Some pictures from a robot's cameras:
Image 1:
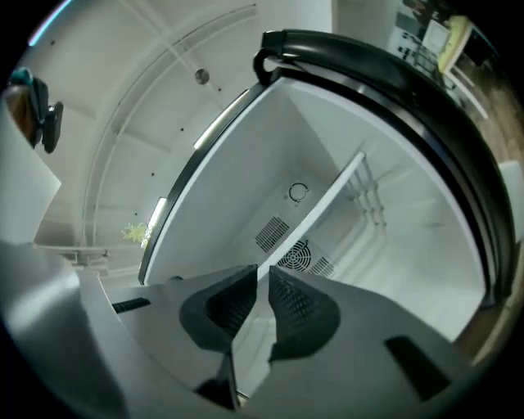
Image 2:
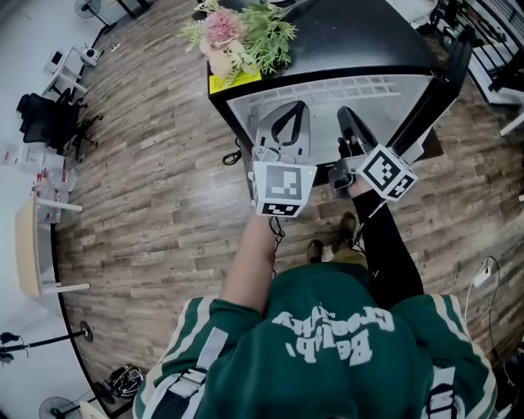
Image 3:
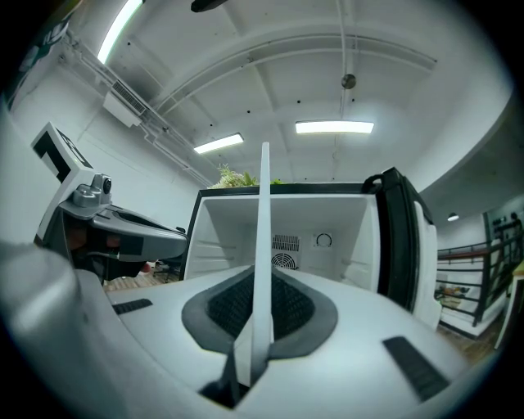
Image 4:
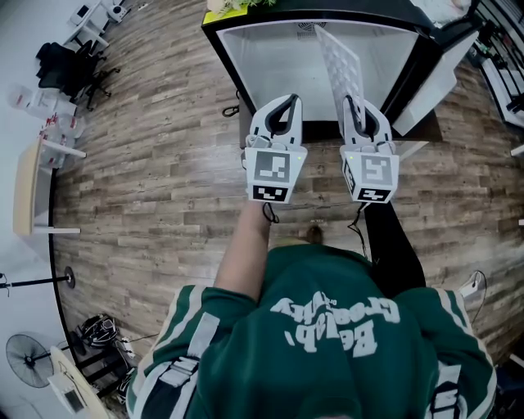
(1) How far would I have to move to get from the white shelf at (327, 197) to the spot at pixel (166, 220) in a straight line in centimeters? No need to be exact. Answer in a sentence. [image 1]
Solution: A straight line from the white shelf at (327, 197) to the spot at pixel (166, 220) would be 18 cm long.
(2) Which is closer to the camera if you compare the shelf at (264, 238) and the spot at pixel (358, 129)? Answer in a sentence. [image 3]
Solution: Comparing the shelf at (264, 238) with the spot at pixel (358, 129), the nearer to the camera is the shelf at (264, 238).
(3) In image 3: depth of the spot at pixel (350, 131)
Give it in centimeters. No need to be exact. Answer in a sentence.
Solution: From the look of it, the spot at pixel (350, 131) is 147 cm from the camera.
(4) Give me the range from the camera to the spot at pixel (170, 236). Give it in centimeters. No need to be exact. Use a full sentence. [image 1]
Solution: The camera's distance to the spot at pixel (170, 236) comes out to 14 cm.
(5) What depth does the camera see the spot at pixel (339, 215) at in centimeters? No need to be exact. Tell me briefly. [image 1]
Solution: The depth of the spot at pixel (339, 215) is 24 cm.
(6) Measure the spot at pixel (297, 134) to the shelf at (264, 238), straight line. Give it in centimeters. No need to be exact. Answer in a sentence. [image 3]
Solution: The estimated distance from the shelf at (264, 238) to the spot at pixel (297, 134) is 327 cm.
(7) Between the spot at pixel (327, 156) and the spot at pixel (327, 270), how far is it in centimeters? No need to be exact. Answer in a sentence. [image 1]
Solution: The vector from the spot at pixel (327, 270) to the spot at pixel (327, 156) has a length of 24 cm.
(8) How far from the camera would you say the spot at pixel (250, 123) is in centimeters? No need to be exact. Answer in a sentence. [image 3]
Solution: The z-distance from the camera to the spot at pixel (250, 123) is 260 cm.
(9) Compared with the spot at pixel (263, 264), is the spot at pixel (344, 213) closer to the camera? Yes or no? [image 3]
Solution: No
